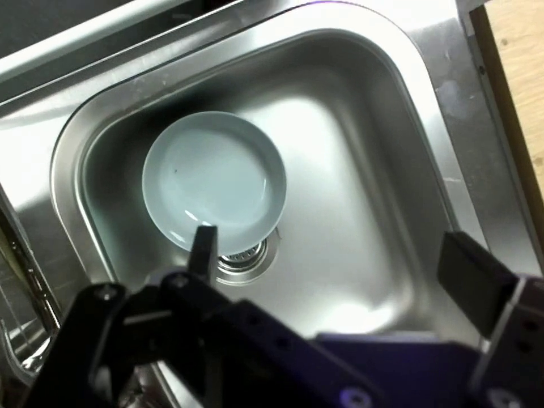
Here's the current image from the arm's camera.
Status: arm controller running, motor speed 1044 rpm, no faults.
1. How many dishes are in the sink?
There is one dish in the sink.
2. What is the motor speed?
1044 rpm
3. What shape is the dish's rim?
Round, like a circle.
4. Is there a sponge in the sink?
No, there isn't.
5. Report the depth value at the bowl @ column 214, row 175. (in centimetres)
Maybe 54.9 cm.
